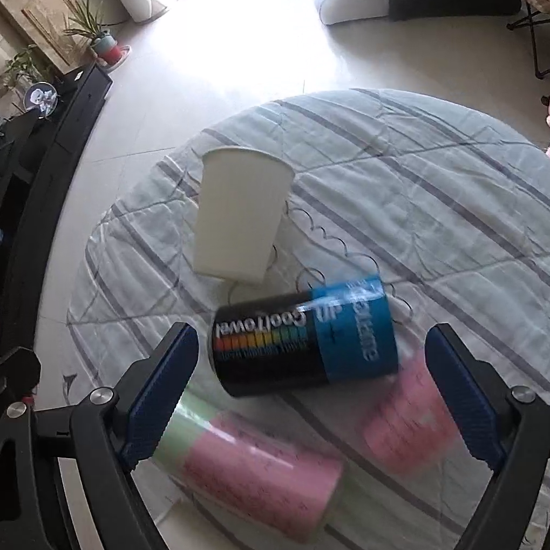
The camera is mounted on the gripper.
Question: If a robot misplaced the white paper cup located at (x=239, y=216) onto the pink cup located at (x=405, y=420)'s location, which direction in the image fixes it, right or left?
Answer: left

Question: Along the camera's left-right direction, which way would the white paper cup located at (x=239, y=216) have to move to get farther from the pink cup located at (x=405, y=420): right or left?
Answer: left

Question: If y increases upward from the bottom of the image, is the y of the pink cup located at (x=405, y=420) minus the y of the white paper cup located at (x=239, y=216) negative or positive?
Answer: negative

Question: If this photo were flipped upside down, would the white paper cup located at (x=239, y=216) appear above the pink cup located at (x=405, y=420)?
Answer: no

